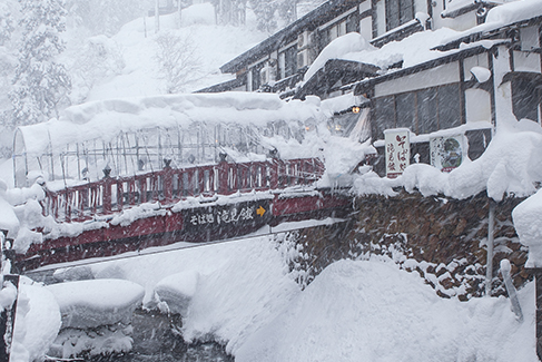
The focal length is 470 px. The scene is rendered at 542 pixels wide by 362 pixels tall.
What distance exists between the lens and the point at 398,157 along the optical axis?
14456 millimetres

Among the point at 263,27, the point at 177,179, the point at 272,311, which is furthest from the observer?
the point at 263,27

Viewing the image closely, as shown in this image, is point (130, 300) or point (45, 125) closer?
point (45, 125)

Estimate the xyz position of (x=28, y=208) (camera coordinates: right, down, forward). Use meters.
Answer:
(-5.19, 0.57, 10.32)

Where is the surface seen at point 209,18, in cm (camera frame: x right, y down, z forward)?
(-895, -2382, 6710)

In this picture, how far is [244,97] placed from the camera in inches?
520

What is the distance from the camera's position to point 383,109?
16990 millimetres

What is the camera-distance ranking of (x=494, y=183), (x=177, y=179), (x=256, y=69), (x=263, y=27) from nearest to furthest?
1. (x=494, y=183)
2. (x=177, y=179)
3. (x=256, y=69)
4. (x=263, y=27)

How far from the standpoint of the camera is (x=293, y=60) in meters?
25.2

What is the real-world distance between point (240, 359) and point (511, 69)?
37.8ft

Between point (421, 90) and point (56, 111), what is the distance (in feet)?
104

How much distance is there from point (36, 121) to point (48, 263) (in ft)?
91.5

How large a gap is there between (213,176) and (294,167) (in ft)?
8.84

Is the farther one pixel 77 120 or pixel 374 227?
pixel 374 227

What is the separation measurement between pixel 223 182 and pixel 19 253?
4.87 metres

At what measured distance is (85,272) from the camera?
23946mm

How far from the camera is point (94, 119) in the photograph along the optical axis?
37.5 ft

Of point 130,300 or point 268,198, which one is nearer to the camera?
point 268,198

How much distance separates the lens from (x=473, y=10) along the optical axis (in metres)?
13.8

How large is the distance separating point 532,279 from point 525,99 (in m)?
5.81

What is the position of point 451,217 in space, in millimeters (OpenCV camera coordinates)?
(4412, 876, 11527)

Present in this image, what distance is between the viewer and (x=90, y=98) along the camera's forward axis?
51338 millimetres

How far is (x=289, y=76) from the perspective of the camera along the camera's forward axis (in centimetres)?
2512
